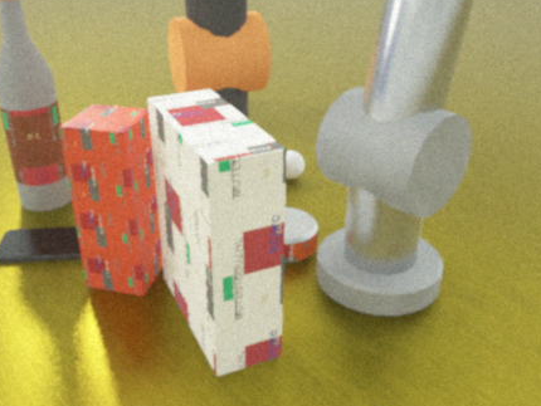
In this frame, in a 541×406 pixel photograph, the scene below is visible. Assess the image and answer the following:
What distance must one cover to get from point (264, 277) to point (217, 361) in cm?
9.4

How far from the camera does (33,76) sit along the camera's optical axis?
2.414ft

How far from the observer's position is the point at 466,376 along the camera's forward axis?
21.86 inches

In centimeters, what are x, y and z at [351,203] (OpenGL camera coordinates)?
(8.5, 0.0, -62.3)

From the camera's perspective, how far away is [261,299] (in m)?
0.527

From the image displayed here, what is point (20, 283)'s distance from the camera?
0.667m

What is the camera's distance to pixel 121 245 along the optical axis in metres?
0.623

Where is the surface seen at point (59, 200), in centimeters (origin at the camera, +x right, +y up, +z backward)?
(-30.2, 0.3, -82.4)

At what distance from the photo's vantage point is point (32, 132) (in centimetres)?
76.2

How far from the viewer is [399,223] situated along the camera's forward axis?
1.983ft

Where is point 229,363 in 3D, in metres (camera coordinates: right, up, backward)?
(-0.038, -0.150, -0.545)

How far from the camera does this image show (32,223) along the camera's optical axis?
787 mm

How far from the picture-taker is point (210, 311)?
51.8 cm

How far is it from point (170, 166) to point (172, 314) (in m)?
0.173

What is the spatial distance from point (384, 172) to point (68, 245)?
405mm
